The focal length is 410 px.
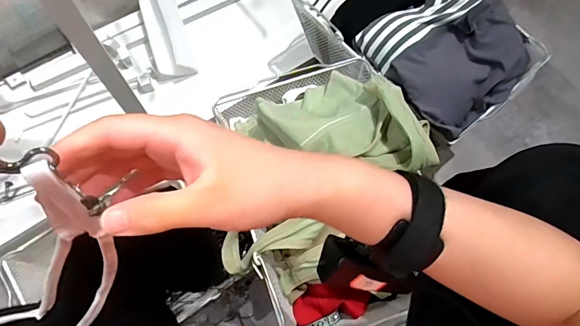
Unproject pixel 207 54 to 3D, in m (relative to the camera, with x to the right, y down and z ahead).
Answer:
(-0.162, -0.214, 0.817)

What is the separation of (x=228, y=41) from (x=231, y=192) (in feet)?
2.25

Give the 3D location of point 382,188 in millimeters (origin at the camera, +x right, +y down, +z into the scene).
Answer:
(54, 15, 232)

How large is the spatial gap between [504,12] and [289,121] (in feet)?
1.19

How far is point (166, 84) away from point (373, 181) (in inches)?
25.53

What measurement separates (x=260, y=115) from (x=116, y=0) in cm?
51.0

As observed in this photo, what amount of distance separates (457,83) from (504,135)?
1.360 ft

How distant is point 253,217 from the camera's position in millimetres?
211

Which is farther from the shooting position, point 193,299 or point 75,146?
point 193,299

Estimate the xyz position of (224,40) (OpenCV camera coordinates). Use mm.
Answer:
(-131, -248, 831)

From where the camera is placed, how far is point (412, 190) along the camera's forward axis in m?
0.24

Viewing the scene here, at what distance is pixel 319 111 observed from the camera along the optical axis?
0.57m

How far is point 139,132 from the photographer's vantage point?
8.18 inches

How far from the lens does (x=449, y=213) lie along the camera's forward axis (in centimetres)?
24.3

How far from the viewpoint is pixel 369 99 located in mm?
551

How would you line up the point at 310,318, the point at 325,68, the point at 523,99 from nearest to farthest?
the point at 310,318 < the point at 325,68 < the point at 523,99

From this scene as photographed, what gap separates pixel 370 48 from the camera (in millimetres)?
615

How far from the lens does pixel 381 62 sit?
605mm

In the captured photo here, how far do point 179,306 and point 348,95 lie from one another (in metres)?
0.50

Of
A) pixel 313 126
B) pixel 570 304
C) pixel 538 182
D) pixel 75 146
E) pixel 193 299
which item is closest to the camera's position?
pixel 75 146

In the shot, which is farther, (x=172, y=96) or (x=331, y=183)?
(x=172, y=96)

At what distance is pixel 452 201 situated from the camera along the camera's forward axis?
0.25 meters

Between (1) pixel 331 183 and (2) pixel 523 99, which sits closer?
(1) pixel 331 183
